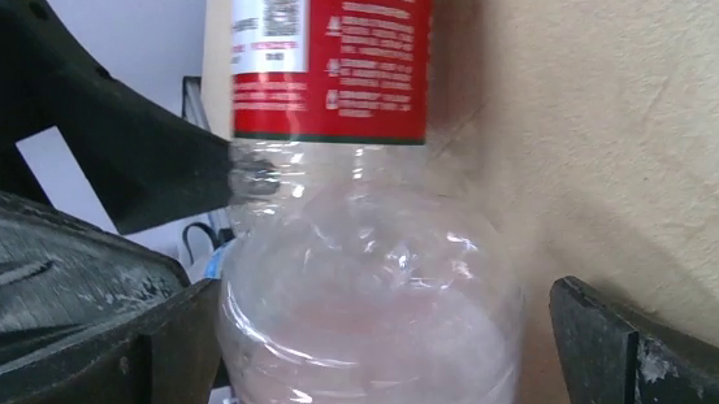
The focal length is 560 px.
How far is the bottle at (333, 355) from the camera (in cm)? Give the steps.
True span ≈ 7.3 cm
Edge pixels: (224, 355), (518, 355)
Apparent span = 518 - 224 = 294 px
Depth = focal length × true span / apparent span = 560 × 7.3 / 294 = 13.9 cm
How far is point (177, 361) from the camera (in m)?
0.114
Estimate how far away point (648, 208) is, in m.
0.129
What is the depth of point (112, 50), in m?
0.519
